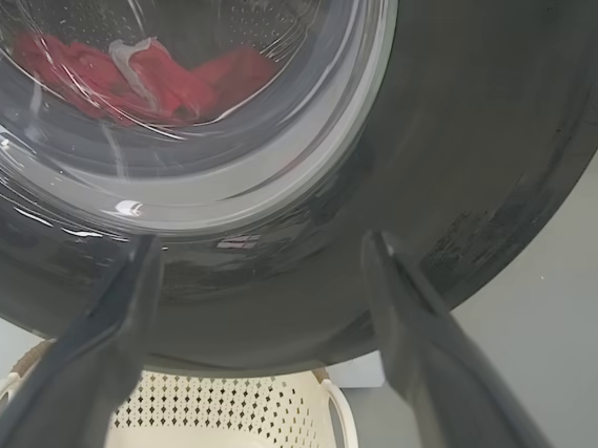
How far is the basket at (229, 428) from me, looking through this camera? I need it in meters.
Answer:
0.596 meters or so.
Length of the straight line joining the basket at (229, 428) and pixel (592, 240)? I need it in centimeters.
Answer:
The distance is about 85.4 centimeters.
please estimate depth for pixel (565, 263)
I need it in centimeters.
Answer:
Approximately 100.8 centimeters.
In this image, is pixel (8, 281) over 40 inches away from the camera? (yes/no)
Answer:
no
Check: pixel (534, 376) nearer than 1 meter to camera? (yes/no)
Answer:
yes
